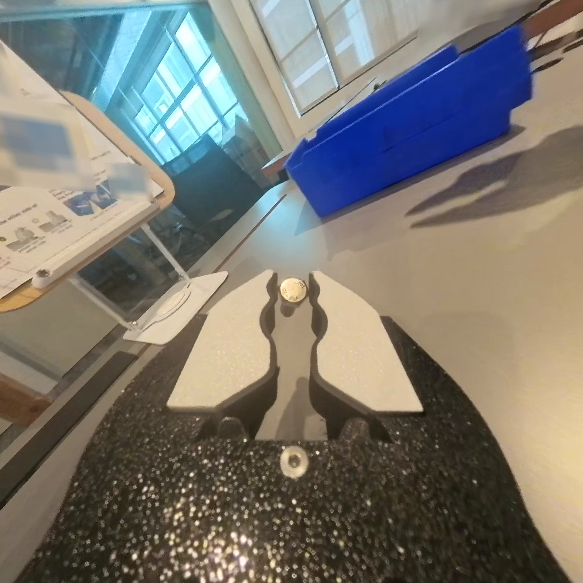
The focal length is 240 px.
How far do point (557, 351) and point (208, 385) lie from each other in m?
0.168

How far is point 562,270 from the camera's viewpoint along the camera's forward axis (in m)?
0.151

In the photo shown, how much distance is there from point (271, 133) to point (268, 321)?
15.215ft

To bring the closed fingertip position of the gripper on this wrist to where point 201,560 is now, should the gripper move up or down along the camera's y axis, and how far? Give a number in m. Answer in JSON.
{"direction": "down", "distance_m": 0.051}

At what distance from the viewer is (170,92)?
4.171 m

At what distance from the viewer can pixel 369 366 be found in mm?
75

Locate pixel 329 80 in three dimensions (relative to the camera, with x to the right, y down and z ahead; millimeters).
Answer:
(527, -2937, 3411)

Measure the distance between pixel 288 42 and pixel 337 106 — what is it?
10.608 ft

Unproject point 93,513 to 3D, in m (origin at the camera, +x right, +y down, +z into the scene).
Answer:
(-0.037, 0.041, 0.045)

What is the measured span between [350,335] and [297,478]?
0.048m

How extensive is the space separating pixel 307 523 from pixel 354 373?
0.038 m

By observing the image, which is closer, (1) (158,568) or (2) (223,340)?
(1) (158,568)

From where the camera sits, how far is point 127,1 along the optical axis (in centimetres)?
239.6

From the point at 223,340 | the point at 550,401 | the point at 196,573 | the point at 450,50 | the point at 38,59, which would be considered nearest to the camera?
the point at 196,573

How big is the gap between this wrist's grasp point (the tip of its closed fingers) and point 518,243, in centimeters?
17.5

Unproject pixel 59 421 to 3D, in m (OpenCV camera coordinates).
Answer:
(-0.346, 0.194, 0.365)

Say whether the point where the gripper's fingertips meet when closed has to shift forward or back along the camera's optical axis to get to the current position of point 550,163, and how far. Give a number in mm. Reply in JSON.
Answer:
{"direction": "forward", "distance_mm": 84}

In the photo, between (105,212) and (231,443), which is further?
(105,212)

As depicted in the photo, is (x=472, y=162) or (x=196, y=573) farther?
(x=472, y=162)

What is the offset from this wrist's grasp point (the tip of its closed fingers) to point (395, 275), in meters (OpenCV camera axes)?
(0.096, -0.005, 0.081)

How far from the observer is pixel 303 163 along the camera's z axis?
36.1 cm

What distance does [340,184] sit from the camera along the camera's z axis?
0.377m

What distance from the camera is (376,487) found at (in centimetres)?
4.6

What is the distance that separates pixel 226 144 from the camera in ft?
12.641

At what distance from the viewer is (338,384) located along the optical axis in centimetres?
6.9

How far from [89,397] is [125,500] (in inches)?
17.59

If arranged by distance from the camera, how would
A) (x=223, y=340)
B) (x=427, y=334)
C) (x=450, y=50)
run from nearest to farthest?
1. (x=223, y=340)
2. (x=427, y=334)
3. (x=450, y=50)
